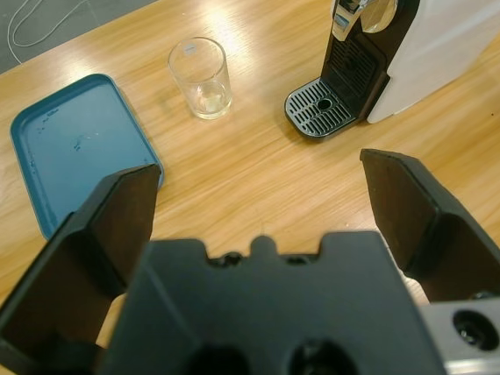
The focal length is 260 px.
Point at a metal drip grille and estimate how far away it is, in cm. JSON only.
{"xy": [316, 111], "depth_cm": 35.6}
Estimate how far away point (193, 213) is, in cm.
34.0
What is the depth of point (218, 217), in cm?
33.6
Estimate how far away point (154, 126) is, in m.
0.387
